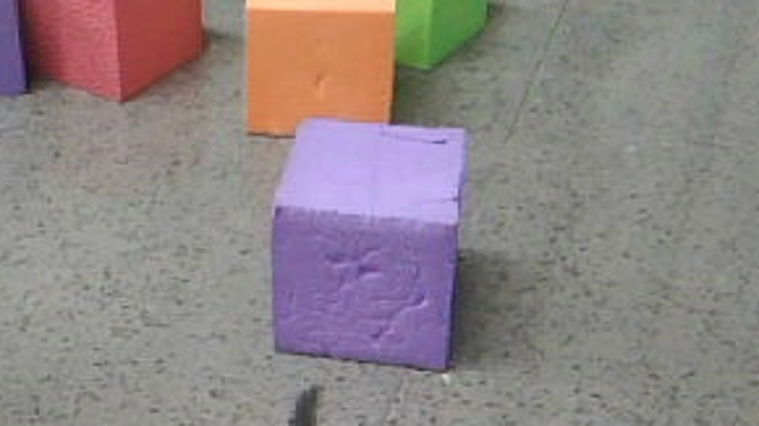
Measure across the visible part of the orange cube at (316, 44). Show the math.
Real size ≈ 6.0 cm
Opposite edges: (247, 44), (393, 44)
Size in the image = 393 - 247 = 146 px
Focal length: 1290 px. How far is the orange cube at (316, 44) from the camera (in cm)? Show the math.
Depth = focal length × real size / size in the image = 1290 × 6.0 / 146 = 53.0 cm
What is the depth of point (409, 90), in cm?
59.2
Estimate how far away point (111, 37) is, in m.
0.568
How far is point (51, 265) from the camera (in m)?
0.483
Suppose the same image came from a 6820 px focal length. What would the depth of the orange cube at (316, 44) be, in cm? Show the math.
Depth = focal length × real size / size in the image = 6820 × 6.0 / 146 = 280.3 cm
